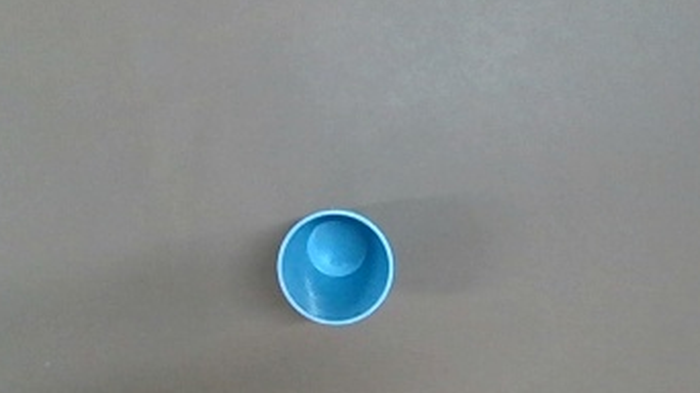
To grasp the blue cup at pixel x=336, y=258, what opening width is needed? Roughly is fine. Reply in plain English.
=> Something like 9cm.
